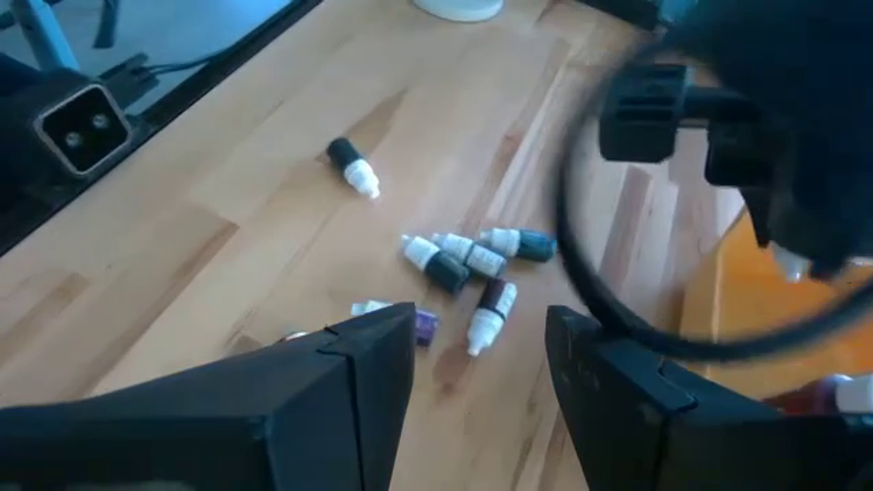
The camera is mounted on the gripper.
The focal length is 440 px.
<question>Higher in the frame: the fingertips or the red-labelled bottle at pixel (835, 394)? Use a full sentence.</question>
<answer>The fingertips are higher in the frame.</answer>
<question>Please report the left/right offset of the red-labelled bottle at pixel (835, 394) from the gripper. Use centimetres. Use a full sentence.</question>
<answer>Lining my fingers up with the red-labelled bottle at pixel (835, 394) takes a sideways move of 16.0 cm to the right.</answer>
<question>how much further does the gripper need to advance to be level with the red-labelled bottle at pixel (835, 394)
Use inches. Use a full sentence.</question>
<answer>The approach depth from the fingertips to the red-labelled bottle at pixel (835, 394) is about 2.4 in.</answer>
